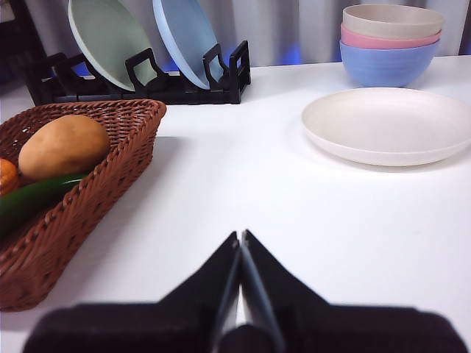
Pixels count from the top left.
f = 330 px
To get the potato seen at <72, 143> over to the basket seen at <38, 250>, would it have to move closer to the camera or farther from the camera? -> closer
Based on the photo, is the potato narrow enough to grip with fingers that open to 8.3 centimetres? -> Yes.
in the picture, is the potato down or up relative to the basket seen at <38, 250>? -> up
